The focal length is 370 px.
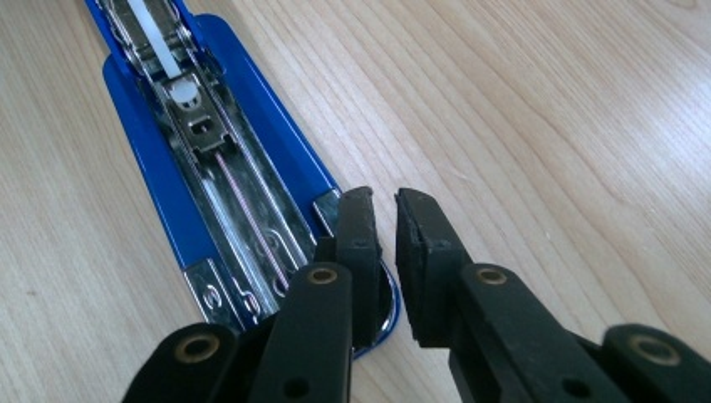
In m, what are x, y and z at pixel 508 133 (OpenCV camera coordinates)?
(0.060, -0.026, 0.142)

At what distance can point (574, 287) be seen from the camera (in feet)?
0.424

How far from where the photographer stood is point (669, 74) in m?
0.153

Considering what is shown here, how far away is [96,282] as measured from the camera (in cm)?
12.0

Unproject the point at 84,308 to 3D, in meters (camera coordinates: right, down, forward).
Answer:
(-0.088, 0.035, 0.118)

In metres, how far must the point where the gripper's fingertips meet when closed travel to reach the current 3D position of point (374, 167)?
0.030

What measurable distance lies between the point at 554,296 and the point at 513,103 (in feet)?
0.247

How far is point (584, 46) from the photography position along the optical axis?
154mm

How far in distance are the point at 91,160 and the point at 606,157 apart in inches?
7.63

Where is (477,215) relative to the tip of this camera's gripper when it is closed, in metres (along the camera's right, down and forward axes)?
(0.036, -0.001, 0.021)

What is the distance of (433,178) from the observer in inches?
5.36

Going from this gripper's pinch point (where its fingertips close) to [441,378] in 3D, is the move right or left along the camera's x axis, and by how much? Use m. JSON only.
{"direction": "right", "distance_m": 0.020}

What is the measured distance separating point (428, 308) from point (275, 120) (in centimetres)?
8.7

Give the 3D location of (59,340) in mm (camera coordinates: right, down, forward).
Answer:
(-94, 44, 115)

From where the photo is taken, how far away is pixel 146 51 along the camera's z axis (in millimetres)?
130

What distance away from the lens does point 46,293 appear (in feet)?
0.388

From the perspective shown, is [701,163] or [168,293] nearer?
[168,293]

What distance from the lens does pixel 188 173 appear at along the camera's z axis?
4.84 inches

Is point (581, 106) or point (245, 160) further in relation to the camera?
point (581, 106)

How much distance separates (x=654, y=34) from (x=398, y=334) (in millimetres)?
169

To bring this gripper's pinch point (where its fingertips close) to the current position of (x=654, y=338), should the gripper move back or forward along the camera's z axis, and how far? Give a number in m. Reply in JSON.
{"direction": "back", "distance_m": 0.058}

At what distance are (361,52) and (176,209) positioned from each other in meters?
0.092

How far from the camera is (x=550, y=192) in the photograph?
137 millimetres

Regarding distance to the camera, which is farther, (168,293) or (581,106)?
(581,106)

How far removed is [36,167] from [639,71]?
239 millimetres
